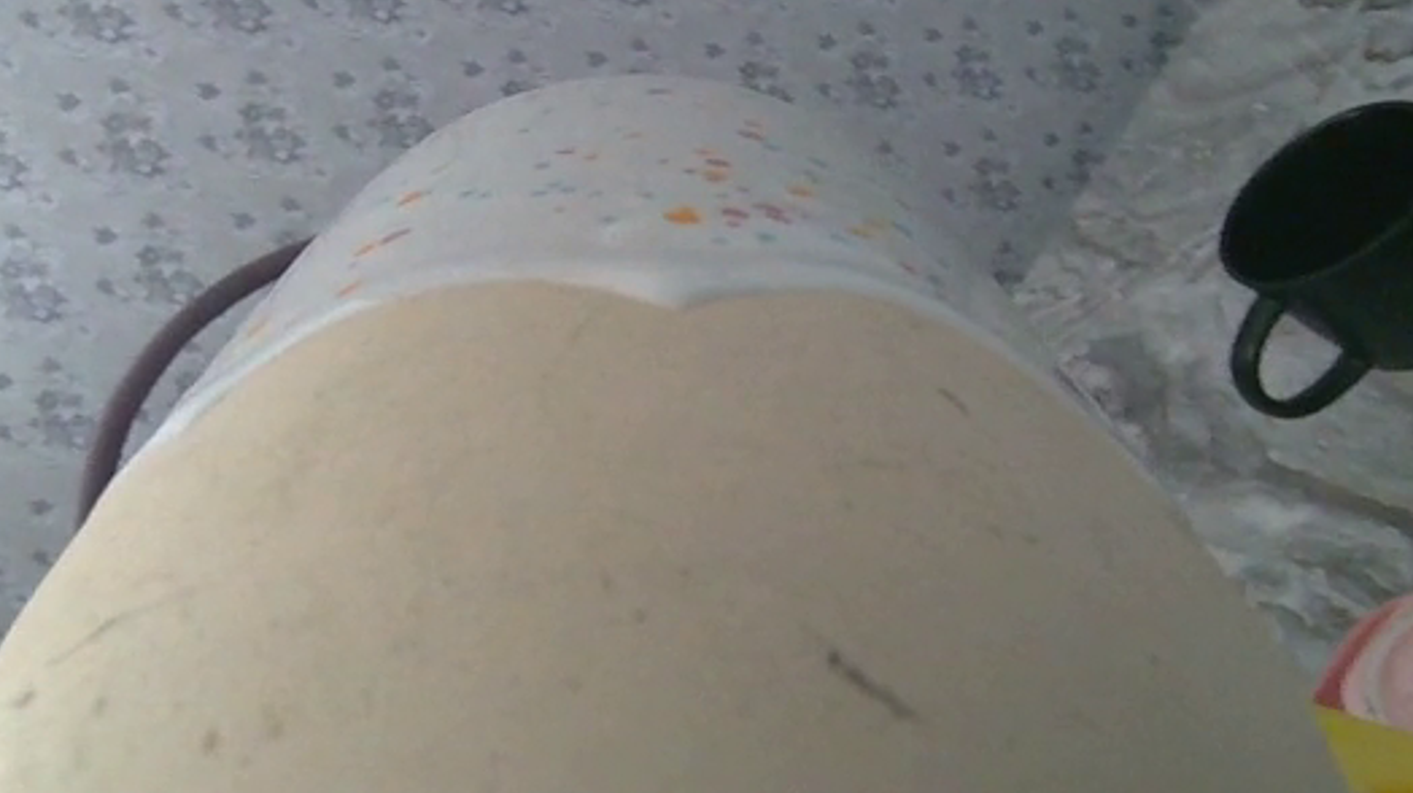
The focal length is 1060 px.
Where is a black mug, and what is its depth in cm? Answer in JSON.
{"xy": [1319, 233], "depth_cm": 44.8}
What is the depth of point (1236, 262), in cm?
43.5
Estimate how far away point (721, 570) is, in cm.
5.1
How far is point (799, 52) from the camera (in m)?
0.771
